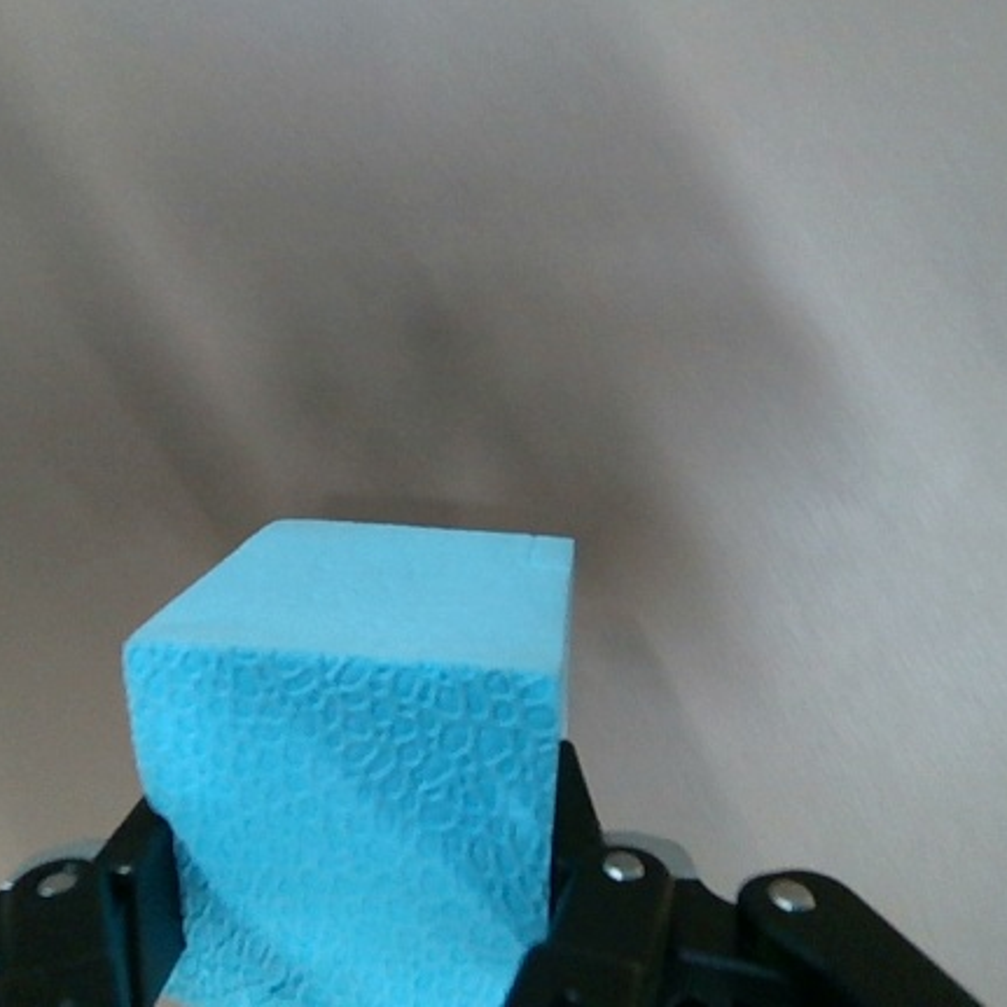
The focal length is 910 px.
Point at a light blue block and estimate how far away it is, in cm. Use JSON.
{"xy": [349, 697], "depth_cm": 11.9}
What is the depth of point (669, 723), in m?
0.205
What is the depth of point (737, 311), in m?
0.193
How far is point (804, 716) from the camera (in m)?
0.198
